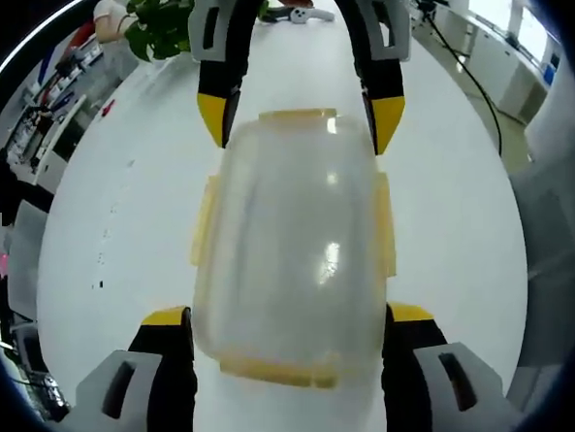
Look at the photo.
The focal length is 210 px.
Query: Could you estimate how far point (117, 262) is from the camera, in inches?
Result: 8.1 in
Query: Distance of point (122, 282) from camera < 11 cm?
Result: no
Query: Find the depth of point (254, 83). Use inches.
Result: 11.4 in
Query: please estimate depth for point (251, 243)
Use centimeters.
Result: 15.3 cm
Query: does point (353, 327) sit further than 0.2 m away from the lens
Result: no
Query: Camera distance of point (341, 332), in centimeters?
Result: 11.5 cm
